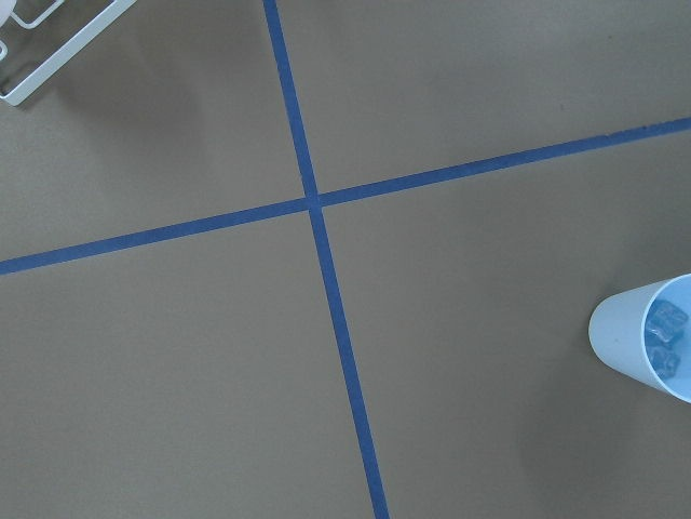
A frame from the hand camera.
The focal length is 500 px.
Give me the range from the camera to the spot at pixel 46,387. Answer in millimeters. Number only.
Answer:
359
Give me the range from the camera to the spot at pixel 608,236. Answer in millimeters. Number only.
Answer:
382
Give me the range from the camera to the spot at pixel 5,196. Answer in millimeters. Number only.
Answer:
369
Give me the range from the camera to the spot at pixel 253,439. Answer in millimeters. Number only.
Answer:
361
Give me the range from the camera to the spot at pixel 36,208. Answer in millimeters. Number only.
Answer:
369
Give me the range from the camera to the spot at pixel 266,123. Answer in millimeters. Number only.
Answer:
380
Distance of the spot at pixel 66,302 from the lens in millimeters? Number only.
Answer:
364
